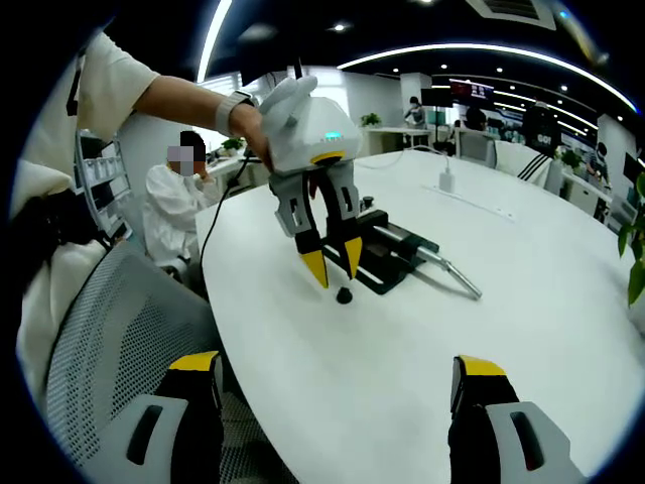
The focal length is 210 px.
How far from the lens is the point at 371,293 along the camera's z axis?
250 millimetres

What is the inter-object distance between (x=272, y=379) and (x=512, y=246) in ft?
1.389

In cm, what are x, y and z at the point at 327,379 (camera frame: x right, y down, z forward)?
(-0.5, 11.0, 17.0)

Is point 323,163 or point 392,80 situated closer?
point 323,163

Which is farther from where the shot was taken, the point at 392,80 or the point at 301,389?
the point at 392,80

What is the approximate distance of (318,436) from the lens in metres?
0.127

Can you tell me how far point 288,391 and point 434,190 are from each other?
568 millimetres

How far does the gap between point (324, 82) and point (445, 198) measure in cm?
496.0

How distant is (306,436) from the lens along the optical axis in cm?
12.7

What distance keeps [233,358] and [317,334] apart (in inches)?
3.83

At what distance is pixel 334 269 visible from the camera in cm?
29.5

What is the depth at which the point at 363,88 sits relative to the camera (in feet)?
13.323

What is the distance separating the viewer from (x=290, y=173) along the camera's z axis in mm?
186

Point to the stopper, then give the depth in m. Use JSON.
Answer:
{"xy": [345, 295], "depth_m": 0.240}

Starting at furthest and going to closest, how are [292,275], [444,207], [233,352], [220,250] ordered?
[444,207] → [220,250] → [292,275] → [233,352]

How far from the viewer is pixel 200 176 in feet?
3.197

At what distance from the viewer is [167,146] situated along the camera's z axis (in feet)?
8.387

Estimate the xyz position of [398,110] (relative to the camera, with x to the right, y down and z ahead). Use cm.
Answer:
(183.7, -411.2, 474.0)

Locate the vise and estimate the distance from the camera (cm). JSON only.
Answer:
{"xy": [388, 252], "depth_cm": 27.1}
